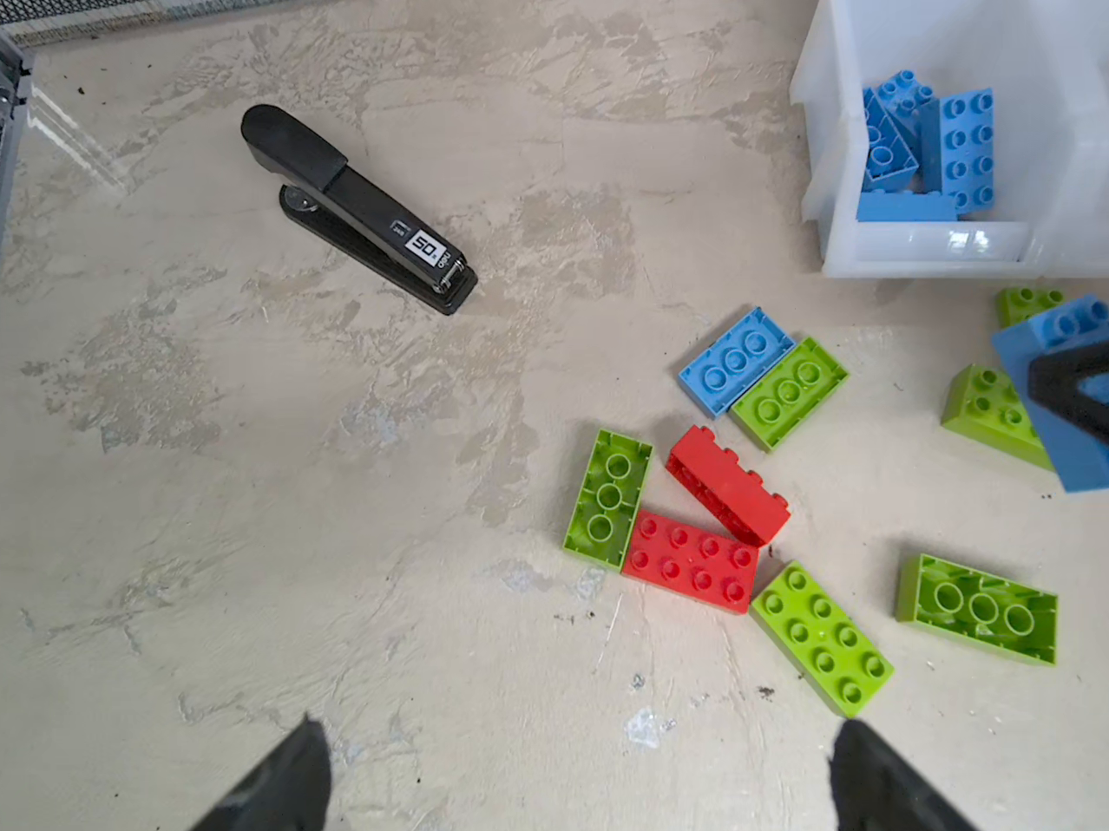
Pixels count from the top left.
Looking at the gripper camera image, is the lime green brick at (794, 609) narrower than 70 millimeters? yes
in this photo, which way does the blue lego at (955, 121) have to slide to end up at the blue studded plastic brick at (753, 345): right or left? left
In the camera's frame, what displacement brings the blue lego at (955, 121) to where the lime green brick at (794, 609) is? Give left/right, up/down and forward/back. left by 115 millimeters, down by 248 millimeters, back by 56 millimeters
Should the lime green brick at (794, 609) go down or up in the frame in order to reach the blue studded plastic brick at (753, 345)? up
